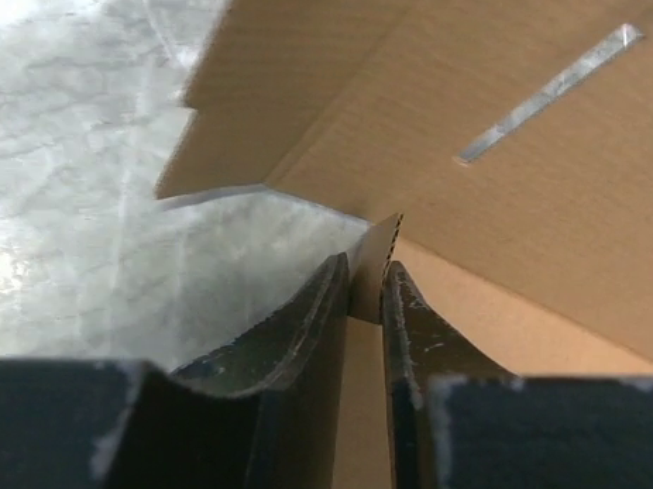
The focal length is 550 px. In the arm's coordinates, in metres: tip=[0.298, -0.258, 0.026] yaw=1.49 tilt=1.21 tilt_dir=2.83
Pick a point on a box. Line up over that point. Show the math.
Box: pixel (648, 230)
Spot straight below the gripper: (353, 275)
Gap right in the image ≈ 0.060 m
Gap up in the image ≈ 0.010 m
Image right, in the arm's axes = (cos(yaw), sin(yaw)) = (cos(1.49), sin(1.49)) = (0.081, 0.997)
Image up, in the arm's axes = (-sin(yaw), cos(yaw)) = (-0.997, 0.081)
Move = gap right × image right + gap up × image up = 0.060 × (0.081, 0.997) + 0.010 × (-0.997, 0.081) = (-0.005, 0.061) m
New position = tip + move = (0.298, -0.258) + (-0.005, 0.061) = (0.293, -0.197) m
Length of the move = √((-0.005)² + 0.061²) = 0.061 m
Lined up before moving (within 0.02 m)? 0.061 ≥ 0.02, so no
